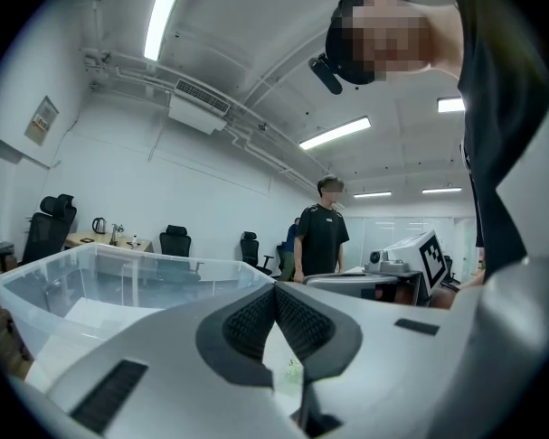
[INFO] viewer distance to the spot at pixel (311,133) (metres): 2.90
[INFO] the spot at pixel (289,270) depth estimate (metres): 2.34
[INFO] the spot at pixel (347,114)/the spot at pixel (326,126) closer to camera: spot at pixel (347,114)
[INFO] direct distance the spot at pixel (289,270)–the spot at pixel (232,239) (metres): 1.31
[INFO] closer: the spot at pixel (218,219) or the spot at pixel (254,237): spot at pixel (218,219)
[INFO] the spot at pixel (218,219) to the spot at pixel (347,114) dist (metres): 3.37
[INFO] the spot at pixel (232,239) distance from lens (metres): 2.78
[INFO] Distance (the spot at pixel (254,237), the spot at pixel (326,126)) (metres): 2.99
